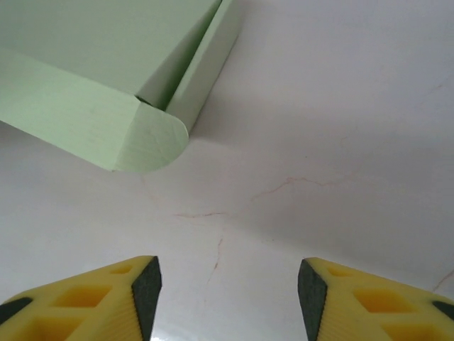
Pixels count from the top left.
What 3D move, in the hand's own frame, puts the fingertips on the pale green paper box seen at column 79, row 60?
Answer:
Left by 7.9 centimetres, then up by 5.8 centimetres, then forward by 8.6 centimetres
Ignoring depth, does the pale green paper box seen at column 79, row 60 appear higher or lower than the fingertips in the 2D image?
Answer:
Higher
